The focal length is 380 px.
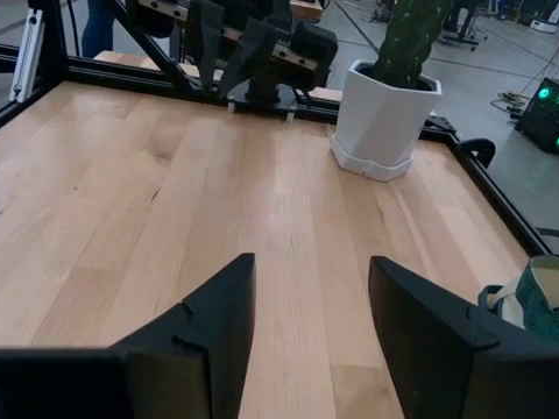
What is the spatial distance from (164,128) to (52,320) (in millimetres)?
349

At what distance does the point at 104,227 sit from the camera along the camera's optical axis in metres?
0.390

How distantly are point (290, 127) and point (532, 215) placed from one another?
6.874 ft

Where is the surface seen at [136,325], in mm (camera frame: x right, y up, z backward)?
(-117, -95, -310)

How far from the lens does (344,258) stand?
1.373ft

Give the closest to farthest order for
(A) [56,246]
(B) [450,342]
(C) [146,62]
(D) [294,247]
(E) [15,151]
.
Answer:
1. (B) [450,342]
2. (A) [56,246]
3. (D) [294,247]
4. (E) [15,151]
5. (C) [146,62]

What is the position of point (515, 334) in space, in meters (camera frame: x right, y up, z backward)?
(0.040, -0.021, -0.064)

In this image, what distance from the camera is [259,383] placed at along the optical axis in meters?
0.290

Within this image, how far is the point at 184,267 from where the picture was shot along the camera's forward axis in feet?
1.209

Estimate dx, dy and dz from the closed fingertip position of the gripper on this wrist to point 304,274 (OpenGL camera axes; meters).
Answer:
(0.015, -0.048, -0.281)

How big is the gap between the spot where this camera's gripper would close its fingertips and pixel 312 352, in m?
0.235

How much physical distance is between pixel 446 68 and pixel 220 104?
4.575m

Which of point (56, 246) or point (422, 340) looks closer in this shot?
point (422, 340)

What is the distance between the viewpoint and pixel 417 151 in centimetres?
67.4

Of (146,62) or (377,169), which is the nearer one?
(377,169)

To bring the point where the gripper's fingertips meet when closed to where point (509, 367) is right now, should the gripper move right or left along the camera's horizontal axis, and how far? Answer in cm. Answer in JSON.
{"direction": "right", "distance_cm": 2.1}

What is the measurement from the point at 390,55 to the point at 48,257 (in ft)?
1.522

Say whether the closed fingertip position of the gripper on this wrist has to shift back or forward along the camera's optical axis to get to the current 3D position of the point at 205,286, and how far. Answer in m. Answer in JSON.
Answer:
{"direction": "back", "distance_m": 0.026}

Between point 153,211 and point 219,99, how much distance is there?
1.014 feet

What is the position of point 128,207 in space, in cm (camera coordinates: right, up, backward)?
(-16.8, 0.2, -42.2)

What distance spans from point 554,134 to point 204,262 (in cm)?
345.0

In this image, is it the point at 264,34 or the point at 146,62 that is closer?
the point at 264,34

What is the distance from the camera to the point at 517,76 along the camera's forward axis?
4421 millimetres

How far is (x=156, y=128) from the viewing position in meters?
0.573

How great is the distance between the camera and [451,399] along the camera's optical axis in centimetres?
6.6

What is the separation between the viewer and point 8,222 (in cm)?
37.3

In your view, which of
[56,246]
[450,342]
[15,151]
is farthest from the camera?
[15,151]
